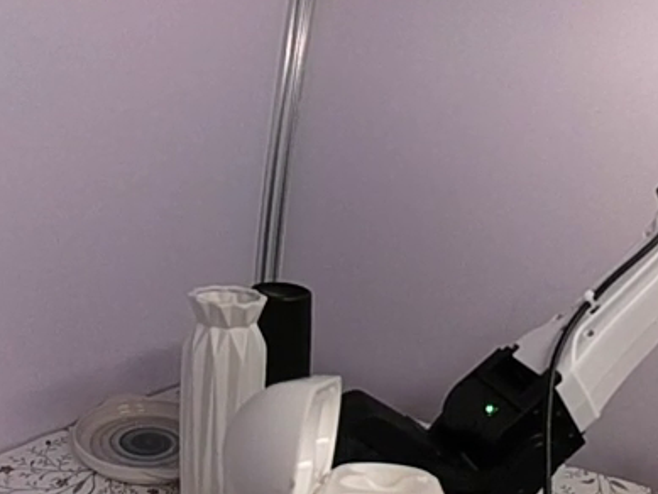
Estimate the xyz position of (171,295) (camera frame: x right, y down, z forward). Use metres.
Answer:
(-0.233, 0.069, 0.832)

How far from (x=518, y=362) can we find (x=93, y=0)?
24.03 inches

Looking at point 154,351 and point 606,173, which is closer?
point 606,173

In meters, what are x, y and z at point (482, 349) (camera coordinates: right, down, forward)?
(0.229, 0.151, 0.828)

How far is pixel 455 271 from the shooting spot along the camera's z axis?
0.844 metres

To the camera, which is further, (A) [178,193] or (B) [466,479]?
(A) [178,193]

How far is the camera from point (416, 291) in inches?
34.61

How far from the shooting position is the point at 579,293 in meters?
0.748

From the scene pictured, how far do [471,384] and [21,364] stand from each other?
533mm

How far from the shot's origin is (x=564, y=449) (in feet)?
1.042

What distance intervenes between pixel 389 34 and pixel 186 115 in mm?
339

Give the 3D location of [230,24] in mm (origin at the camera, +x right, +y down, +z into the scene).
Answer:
(-151, -338, 829)

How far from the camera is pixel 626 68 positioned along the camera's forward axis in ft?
2.267

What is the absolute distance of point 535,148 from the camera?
768 mm

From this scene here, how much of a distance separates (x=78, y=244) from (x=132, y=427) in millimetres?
240

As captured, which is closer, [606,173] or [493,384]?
[493,384]

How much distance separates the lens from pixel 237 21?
2.753 feet

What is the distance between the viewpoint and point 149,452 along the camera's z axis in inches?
25.08

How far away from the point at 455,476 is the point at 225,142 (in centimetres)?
68.0

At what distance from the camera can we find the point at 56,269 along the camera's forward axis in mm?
649

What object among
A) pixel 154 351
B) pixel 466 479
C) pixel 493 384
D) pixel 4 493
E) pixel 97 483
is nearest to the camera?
pixel 466 479

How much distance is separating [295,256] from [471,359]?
0.348 meters

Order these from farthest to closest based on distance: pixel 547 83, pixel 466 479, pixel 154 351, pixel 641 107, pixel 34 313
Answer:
pixel 154 351 → pixel 547 83 → pixel 641 107 → pixel 34 313 → pixel 466 479
